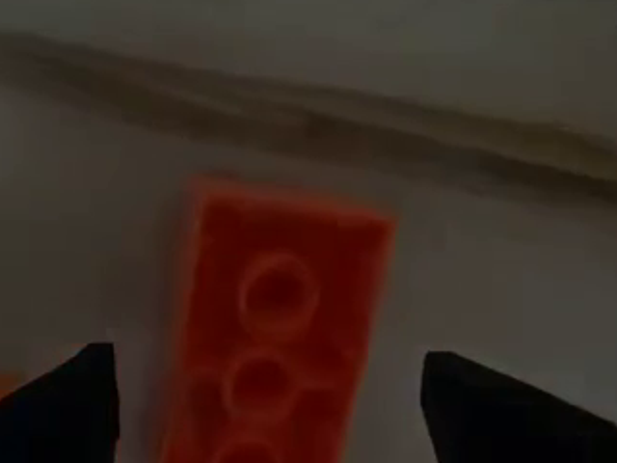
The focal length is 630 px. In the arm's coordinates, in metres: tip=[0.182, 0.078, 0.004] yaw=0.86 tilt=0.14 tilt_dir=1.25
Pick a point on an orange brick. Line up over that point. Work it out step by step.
Orange brick: at (268, 369)
Going straight down, the gripper lands at: (278, 368)
Error right in the picture ≈ -0.003 m
Error up in the picture ≈ 0.003 m
Picture right, in the arm's axes = (cos(yaw), sin(yaw)) = (cos(0.86), sin(0.86)) = (0.652, 0.758)
Picture up, in the arm's axes = (-sin(yaw), cos(yaw)) = (-0.758, 0.652)
Move = error right * picture right + error up * picture up = -0.003 * (0.652, 0.758) + 0.003 * (-0.758, 0.652) = (-0.004, 0.000) m
New position = tip + move = (0.182, 0.078) + (-0.004, 0.000) = (0.178, 0.078) m
Distance to move = sqrt((-0.004)^2 + 0.000^2) = 0.004 m
Lined up already (within 0.02 m)? 0.004 < 0.02, so yes
